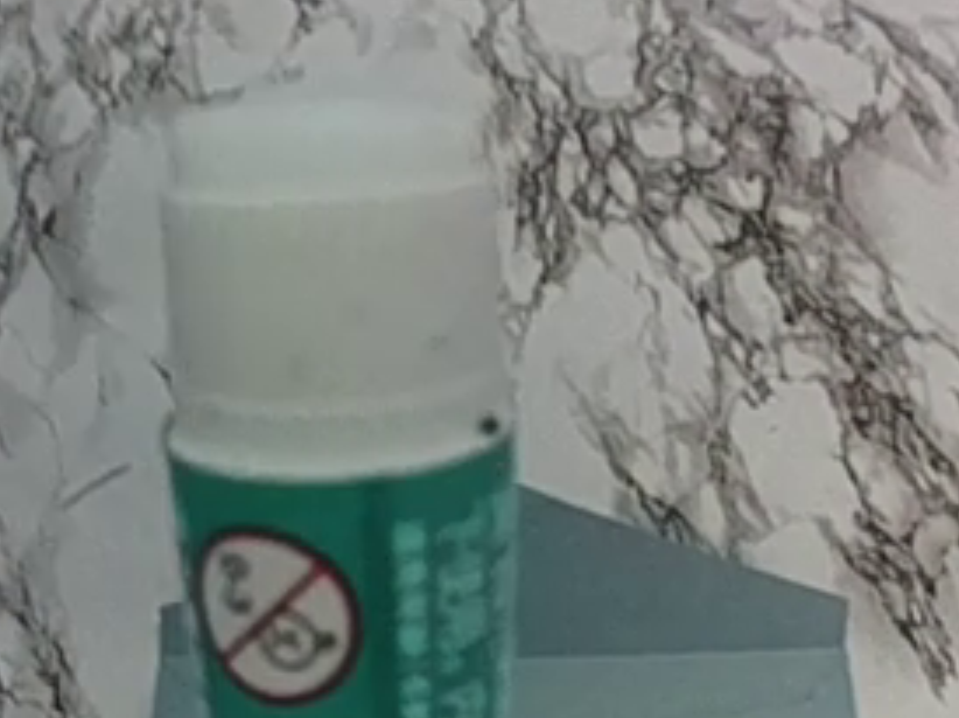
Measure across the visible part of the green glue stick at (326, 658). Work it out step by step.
True size ~ 1.7 cm
Edges: (205, 661), (509, 655)
Size in the image = sqrt((509 - 205)**2 + (661 - 655)**2) = 304 px
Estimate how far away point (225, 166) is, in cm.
5.7
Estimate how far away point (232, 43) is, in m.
0.551
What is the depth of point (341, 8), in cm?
55.9
